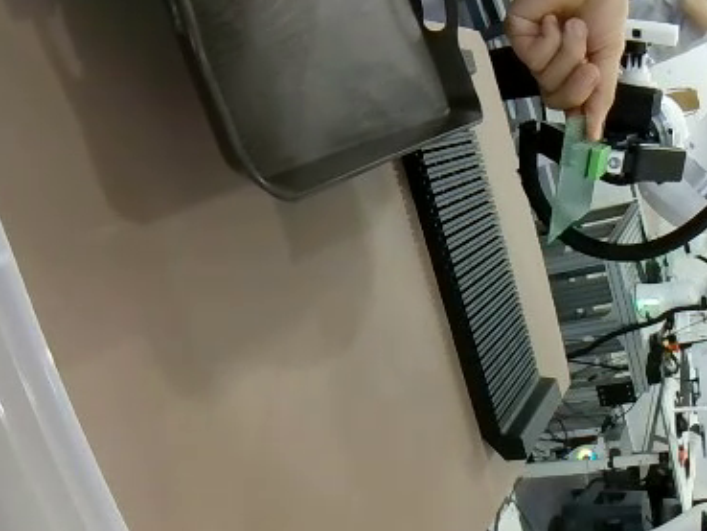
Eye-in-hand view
the rack at (481, 288) compared to the tray at (319, 39), nearer:
tray
line length the tray at (319, 39) to the point at (673, 363) (centimeters):
261.0
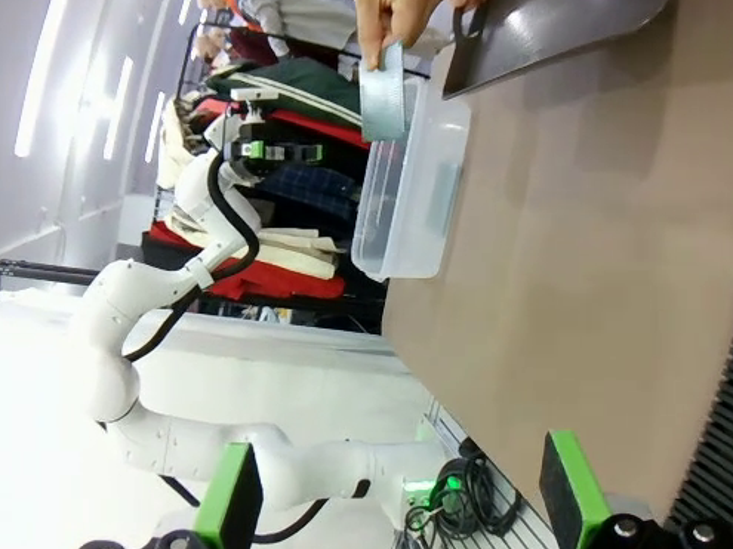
the point at (673, 493) compared to the point at (556, 39), nearer:
point at (673, 493)
line length the point at (434, 159) to the PCB at (384, 93) (centimeters):
35.9
